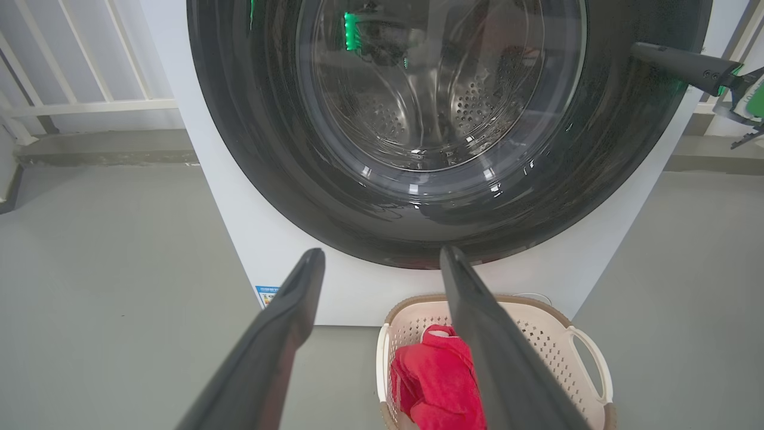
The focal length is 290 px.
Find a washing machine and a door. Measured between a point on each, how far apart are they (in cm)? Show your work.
Washing machine: at (369, 292), depth ≈ 51.4 cm
Door: at (250, 149), depth ≈ 33.6 cm
Difference in the image plane ≈ 25.2 cm
Depth difference = 51.4 − 33.6 = 17.8 cm
Straight-line distance = √(difference in the image plane² + depth difference²) = √(25.2² + 17.8²) = 30.9 cm
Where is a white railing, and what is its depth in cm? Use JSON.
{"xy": [71, 90], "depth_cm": 104.3}
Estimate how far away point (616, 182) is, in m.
0.320
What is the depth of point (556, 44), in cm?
28.7
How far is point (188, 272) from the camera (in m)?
0.736
